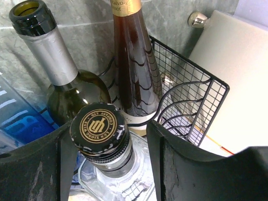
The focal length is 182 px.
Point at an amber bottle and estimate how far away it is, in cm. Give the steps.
Position in the image: (134, 71)
Edge pixels: (116, 62), (154, 55)
Size in the image = sqrt((154 - 116)^2 + (62 - 55)^2) = 39 px
Real size: about 4.9 cm
Depth = focal length * real size / size in the image = 182 * 4.9 / 39 = 22.9 cm
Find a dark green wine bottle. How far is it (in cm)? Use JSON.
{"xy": [65, 90], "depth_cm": 17.9}
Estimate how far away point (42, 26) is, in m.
0.127
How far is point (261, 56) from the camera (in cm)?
22.6
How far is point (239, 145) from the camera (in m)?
0.269
